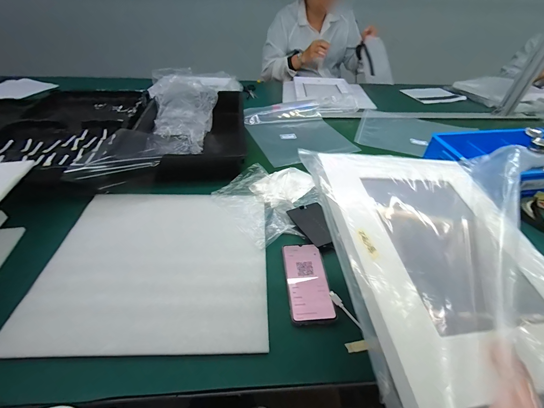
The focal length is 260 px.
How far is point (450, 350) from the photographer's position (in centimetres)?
22.7

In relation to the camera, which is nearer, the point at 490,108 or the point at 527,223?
the point at 527,223

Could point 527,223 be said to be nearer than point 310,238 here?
No

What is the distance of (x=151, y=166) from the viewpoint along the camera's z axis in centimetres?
58.7

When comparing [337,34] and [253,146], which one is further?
[337,34]

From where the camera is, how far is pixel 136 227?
1.696 feet

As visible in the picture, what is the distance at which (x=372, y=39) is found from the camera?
117.3cm

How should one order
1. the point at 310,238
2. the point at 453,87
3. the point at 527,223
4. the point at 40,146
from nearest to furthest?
the point at 310,238
the point at 527,223
the point at 40,146
the point at 453,87

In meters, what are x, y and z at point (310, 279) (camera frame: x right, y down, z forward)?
(0.067, 0.129, 0.445)

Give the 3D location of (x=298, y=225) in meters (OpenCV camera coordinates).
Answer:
(0.055, 0.044, 0.533)

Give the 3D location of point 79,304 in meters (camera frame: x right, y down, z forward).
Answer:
(-0.303, 0.157, 0.407)

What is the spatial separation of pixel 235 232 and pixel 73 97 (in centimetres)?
78.9

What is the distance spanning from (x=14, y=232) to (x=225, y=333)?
1.544ft

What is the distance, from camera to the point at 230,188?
1.967 feet

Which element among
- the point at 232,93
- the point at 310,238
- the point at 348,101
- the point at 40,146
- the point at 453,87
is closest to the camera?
the point at 310,238

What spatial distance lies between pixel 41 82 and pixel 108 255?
1207mm

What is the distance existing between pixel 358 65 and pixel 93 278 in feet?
4.910

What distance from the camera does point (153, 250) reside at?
18.92 inches

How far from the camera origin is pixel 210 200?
57.4cm

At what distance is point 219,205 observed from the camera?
0.567 meters

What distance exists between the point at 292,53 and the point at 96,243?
1.283 metres

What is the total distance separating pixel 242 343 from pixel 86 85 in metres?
1.337

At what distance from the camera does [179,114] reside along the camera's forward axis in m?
0.767
